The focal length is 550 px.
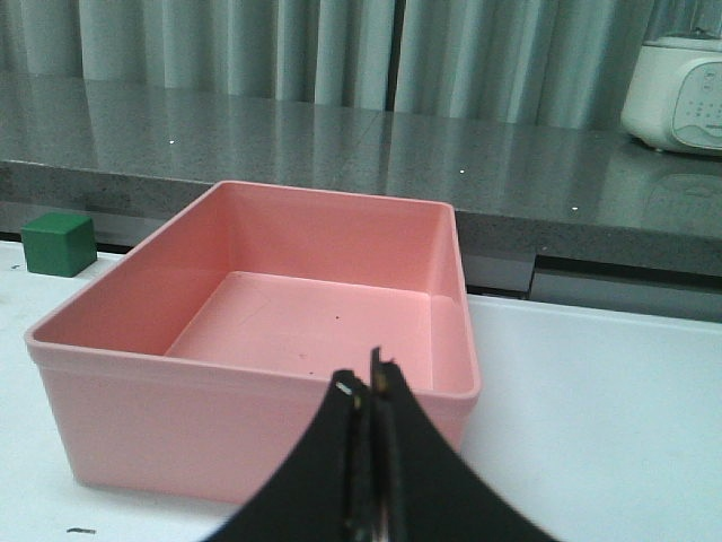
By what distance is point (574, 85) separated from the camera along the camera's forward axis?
3.707 ft

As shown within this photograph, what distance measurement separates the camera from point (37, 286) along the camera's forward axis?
0.551 meters

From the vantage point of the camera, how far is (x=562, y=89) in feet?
3.751

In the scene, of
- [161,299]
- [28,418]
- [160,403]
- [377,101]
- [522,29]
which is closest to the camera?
[160,403]

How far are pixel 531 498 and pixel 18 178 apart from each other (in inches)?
23.16

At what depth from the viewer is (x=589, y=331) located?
55.4 centimetres

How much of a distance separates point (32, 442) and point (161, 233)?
0.168m

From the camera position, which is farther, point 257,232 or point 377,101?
point 377,101

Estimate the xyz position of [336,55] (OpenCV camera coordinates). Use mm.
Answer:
(-43, -413, 1140)

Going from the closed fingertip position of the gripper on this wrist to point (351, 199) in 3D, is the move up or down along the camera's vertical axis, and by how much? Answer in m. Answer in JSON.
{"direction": "up", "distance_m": 0.091}

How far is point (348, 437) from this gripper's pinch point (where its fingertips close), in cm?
3.2

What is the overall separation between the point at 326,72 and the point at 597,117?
1.851ft

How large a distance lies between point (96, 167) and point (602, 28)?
36.99 inches

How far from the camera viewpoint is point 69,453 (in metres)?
0.327

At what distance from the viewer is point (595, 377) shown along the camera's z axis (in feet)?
1.585

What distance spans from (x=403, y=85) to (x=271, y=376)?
0.960 m

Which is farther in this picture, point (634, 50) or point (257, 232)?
point (634, 50)

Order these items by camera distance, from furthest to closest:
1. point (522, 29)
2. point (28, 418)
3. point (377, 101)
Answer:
point (377, 101), point (522, 29), point (28, 418)

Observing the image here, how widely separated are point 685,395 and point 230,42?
1.013 m

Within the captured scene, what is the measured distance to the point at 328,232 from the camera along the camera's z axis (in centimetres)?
57.5

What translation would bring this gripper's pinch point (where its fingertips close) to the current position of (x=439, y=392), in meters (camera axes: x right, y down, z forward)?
(0.038, 0.035, 0.160)

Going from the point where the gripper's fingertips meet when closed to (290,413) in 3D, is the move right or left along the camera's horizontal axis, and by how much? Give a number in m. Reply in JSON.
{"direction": "left", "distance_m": 0.038}

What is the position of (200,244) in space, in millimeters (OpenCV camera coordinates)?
(-146, -12, 514)

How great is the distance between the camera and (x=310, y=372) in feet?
1.497

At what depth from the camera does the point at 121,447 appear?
12.50 inches

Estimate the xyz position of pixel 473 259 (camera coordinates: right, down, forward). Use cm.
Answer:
(12.6, 0.1, 60.4)
